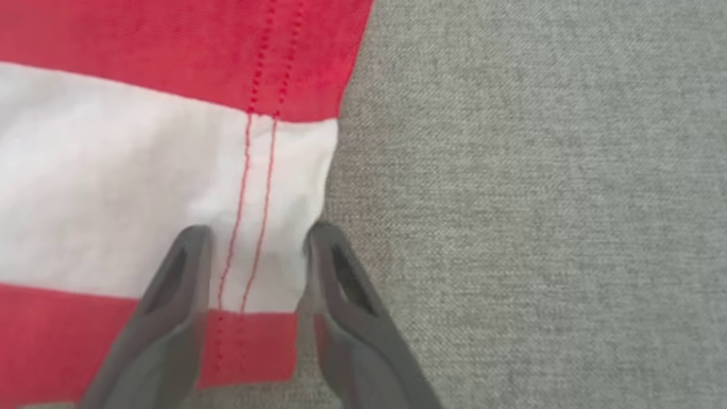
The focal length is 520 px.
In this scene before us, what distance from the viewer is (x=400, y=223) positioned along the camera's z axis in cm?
12.5

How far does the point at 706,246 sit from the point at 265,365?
0.105m

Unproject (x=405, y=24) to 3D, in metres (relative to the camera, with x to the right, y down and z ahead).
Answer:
(0.011, -0.048, 0.144)

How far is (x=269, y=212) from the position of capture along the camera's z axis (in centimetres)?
11.2

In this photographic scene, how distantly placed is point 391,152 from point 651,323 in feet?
0.227

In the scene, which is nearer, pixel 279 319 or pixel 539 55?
pixel 279 319

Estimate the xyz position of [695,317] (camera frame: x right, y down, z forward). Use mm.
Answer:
(73, 25, 126)

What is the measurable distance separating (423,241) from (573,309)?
0.036 m

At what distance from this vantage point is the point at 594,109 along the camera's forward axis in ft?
0.463

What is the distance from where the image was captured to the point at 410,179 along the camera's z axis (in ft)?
0.423

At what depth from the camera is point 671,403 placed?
11.9 centimetres

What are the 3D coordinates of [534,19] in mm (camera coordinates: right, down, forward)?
(45, -49, 149)

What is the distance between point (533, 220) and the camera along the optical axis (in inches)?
5.07

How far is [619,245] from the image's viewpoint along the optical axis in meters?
0.129

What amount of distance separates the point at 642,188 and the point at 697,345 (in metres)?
0.037

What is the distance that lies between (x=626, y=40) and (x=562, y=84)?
0.078 ft

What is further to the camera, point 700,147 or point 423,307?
point 700,147

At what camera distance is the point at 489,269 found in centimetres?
12.4

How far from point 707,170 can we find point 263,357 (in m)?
0.116

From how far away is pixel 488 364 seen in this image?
0.117 meters
